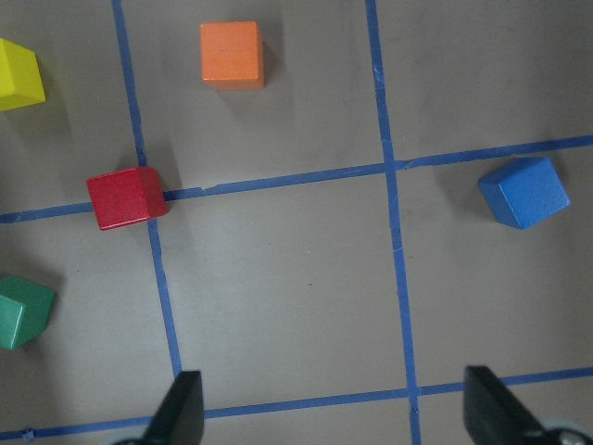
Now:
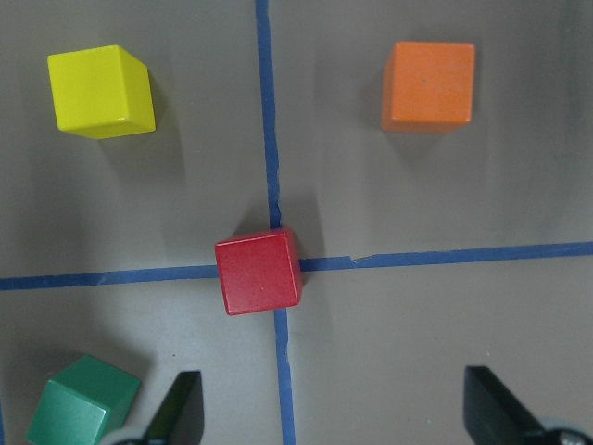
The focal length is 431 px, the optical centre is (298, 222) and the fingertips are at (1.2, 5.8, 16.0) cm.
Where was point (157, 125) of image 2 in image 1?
[46, 97]
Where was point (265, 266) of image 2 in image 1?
[124, 193]
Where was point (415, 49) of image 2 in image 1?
[214, 28]
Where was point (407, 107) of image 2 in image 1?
[212, 70]
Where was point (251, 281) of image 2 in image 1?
[115, 204]
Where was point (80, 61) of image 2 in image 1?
out of view
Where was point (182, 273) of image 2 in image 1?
[78, 208]
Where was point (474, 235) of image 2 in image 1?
[290, 164]
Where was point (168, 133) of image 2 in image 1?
[56, 103]
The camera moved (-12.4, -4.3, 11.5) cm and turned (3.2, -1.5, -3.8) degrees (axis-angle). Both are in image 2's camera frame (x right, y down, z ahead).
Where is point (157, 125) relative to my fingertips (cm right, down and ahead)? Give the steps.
Same point in image 1: (46, 97)
Lens distortion: small
Without the rotation = (46, 97) rotated by (-3.2, 1.5, 3.8) degrees = (72, 109)
Parallax in x = 72 − 157 = -85 px
Pixels from centre = 72 − 298 = -226 px
Depth = (focal length × move right − pixels from centre × move ahead) / parallax = (431 × (-12.4) − (-226) × 11.5) / (-85) = (-5344.4 − (-2599)) / (-85) = -2745.4 / (-85) = 32.3 cm
Right of the camera = (x − centre x) × depth / focal length = (157 − 298) × 32.3 / 431 = -10.6 cm
Down from the camera = (y − centre y) × depth / focal length = (125 − 222) × 32.3 / 431 = -7.3 cm
Offset = (right, down, depth) − fingertips = (-10.6, -7.3, 32.3) − (1.2, 5.8, 16.0) = (-11.8, -13.1, 16.3) cm
Would closing now pinch that exact spot? no
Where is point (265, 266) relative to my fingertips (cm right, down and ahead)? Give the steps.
Same point in image 1: (124, 193)
Lens distortion: small
Without the rotation = (124, 193) rotated by (-3.2, 1.5, 3.8) degrees = (139, 206)
Parallax in x = 139 − 265 = -126 px
Pixels from centre = 139 − 298 = -159 px
Depth = (focal length × move right − pixels from centre × move ahead) / parallax = (431 × (-12.4) − (-159) × 11.5) / (-126) = (-5344.4 − (-1828.5)) / (-126) = -3515.9 / (-126) = 27.9 cm
Right of the camera = (x − centre x) × depth / focal length = (265 − 298) × 27.9 / 431 = -2.1 cm
Down from the camera = (y − centre y) × depth / focal length = (266 − 222) × 27.9 / 431 = 2.8 cm
Offset = (right, down, depth) − fingertips = (-2.1, 2.8, 27.9) − (1.2, 5.8, 16.0) = (-3.3, -3.0, 11.9) cm
Would closing now pinch that exact spot? no
